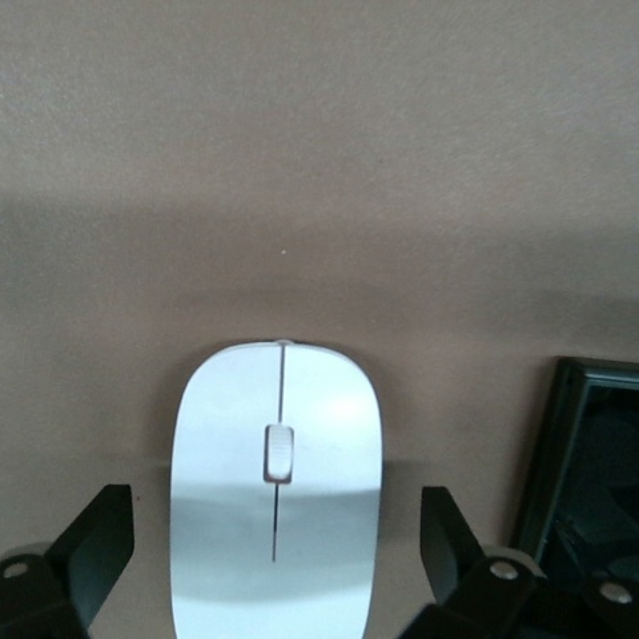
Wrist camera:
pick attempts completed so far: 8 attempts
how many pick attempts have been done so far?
8 attempts
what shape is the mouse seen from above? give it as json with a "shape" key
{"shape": "rounded oblong"}
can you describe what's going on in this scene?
a white computer mouse is lying on a plain brownish surface, between two black gripper fingers. off to the right there's a dark, black-rimmed object that's partly cut off by the edge of the photo. soft shadows fall across the surface.
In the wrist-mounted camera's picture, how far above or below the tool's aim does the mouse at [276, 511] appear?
1.8 cm up
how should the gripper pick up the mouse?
grip it gently by its left and right sides and keep off the scroll wheel.
